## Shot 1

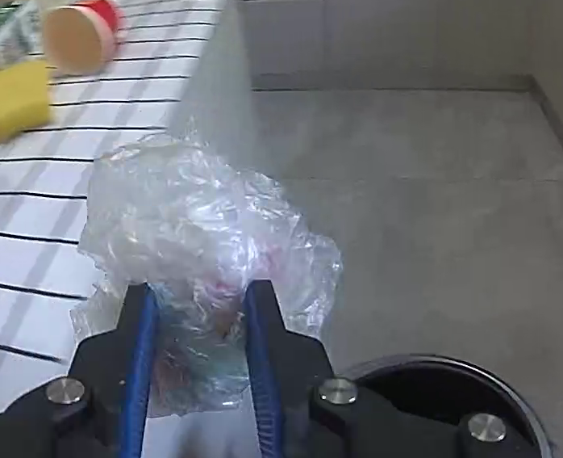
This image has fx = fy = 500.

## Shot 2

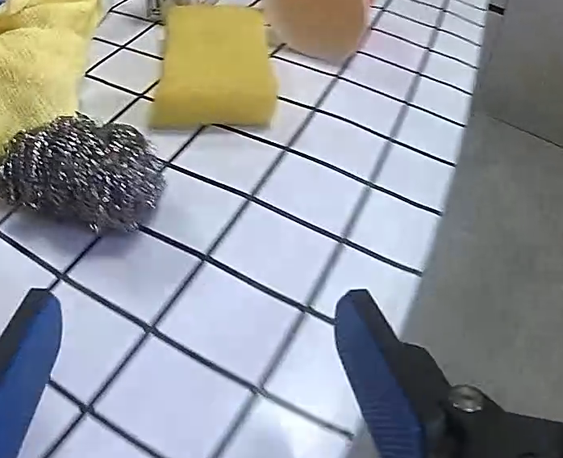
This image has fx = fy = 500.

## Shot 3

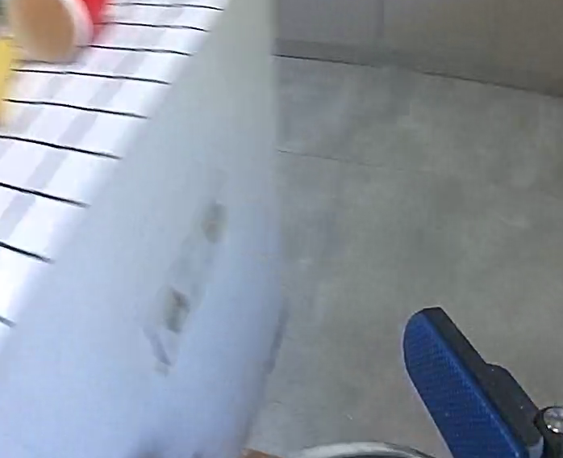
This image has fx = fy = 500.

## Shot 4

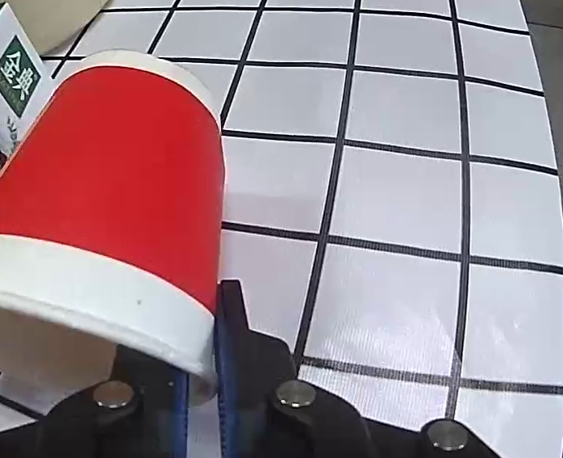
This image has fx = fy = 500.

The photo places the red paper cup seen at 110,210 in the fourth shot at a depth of 0.09 meters.
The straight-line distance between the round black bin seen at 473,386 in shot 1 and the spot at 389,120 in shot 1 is 1.50 meters.
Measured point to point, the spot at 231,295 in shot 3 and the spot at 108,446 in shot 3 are 0.30 meters apart.
